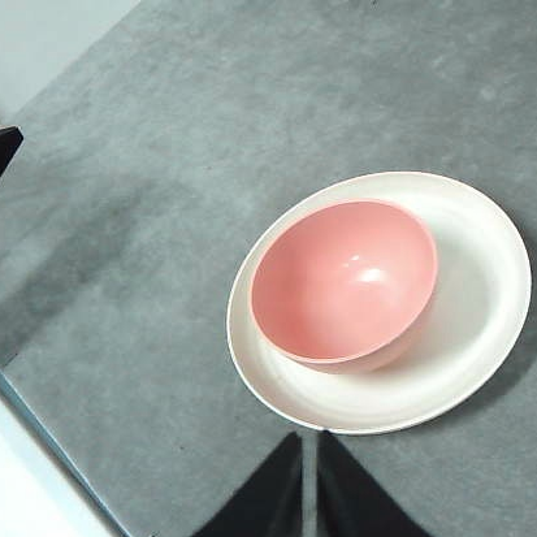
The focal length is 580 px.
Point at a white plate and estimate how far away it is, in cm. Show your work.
Pixel: (483, 289)
Endpoints: (240, 372), (518, 233)
Span in the image = √((518 - 240)² + (372 - 233)²) = 311 px
Physical span ≈ 20.0 cm
Depth = focal length × physical span / span in the image = 580 × 20.0 / 311 = 37.3 cm
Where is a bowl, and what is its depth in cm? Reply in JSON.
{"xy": [343, 282], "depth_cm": 40.8}
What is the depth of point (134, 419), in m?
0.424
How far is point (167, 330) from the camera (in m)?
0.458
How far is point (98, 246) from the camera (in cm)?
53.9
